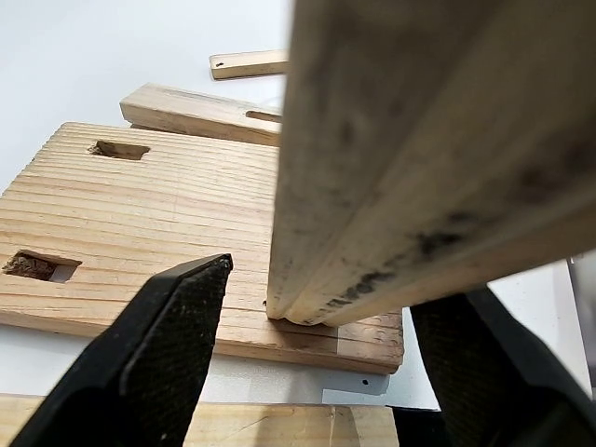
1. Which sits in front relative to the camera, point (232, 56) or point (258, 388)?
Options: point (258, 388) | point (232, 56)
point (258, 388)
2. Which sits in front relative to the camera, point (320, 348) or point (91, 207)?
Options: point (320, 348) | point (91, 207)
point (320, 348)
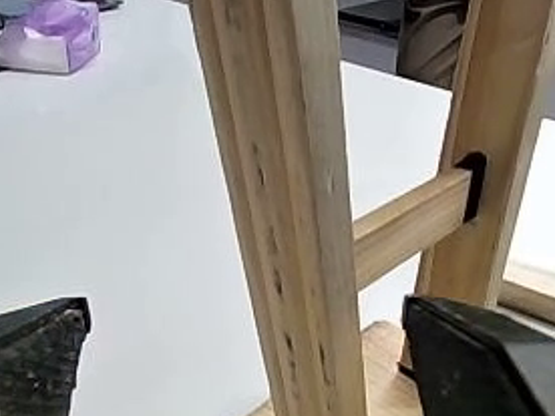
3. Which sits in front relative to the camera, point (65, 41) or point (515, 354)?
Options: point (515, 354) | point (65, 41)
point (515, 354)
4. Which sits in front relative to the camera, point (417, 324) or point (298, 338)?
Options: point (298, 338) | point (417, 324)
point (417, 324)
